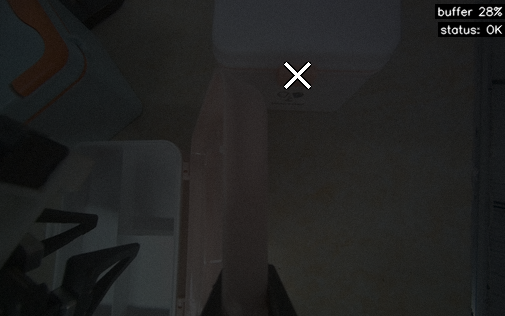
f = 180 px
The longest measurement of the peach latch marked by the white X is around five centimetres.
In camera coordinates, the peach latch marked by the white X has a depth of twenty-one centimetres.
